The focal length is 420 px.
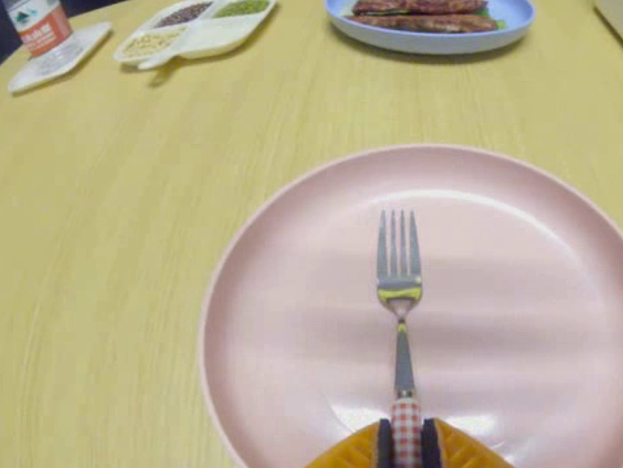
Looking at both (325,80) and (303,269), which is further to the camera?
(325,80)

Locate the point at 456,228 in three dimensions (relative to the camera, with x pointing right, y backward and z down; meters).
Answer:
(0.071, -0.200, -0.004)

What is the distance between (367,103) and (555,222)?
16.1 cm

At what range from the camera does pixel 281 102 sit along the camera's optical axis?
29.2cm

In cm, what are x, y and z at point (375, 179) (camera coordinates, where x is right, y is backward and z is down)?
(3.2, -21.2, -3.2)

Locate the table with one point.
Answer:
(71,212)

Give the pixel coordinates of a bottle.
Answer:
[31,3]

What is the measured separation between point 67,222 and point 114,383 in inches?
5.34

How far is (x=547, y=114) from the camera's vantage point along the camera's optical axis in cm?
25.7

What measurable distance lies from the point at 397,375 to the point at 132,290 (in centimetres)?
15.0

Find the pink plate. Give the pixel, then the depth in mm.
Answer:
[567, 317], 162 mm

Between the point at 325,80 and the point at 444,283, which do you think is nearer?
the point at 444,283

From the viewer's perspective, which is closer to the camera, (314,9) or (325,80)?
(325,80)

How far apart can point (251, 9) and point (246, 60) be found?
100 mm

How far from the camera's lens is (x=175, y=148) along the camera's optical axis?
0.280 metres

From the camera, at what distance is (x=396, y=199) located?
8.36 inches

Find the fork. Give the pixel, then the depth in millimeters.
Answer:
(400, 290), 184 millimeters

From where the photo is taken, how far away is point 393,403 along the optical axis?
0.481ft

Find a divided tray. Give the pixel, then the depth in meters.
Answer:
(199,25), 0.369 meters

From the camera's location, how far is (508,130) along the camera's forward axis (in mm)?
250

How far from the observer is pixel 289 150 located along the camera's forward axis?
0.855 ft

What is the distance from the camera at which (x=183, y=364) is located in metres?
0.188
